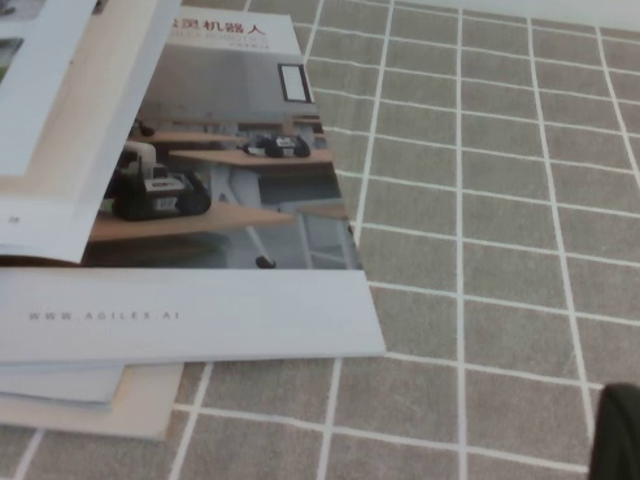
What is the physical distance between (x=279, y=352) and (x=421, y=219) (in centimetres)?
11.1

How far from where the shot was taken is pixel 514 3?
0.545 m

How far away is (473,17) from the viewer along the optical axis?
54.5cm

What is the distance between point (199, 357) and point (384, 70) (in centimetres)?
25.2

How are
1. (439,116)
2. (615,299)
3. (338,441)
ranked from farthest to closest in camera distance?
(439,116) > (615,299) > (338,441)

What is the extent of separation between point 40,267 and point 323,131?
0.561 feet

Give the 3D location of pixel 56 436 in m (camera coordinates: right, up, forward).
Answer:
(-0.088, -0.066, 0.270)

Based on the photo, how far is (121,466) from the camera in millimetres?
264

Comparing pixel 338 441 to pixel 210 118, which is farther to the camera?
pixel 210 118

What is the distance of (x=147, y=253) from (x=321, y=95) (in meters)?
0.167

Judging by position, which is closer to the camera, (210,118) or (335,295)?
(335,295)

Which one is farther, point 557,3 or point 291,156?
point 557,3

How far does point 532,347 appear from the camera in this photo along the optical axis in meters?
0.321

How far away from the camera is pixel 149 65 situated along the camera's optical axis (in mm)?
360

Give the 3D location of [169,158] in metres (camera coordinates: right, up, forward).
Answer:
(-0.072, 0.039, 0.380)

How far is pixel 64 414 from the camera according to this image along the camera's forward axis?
27.5cm

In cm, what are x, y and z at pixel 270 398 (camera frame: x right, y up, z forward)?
(-1.8, -5.8, 28.9)

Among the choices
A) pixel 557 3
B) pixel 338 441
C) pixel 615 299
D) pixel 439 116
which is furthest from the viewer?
pixel 557 3

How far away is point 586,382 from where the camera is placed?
31.1cm

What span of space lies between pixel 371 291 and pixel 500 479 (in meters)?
0.096

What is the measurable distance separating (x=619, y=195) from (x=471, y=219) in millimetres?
87

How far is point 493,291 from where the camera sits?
34.4 centimetres

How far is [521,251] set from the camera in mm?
365
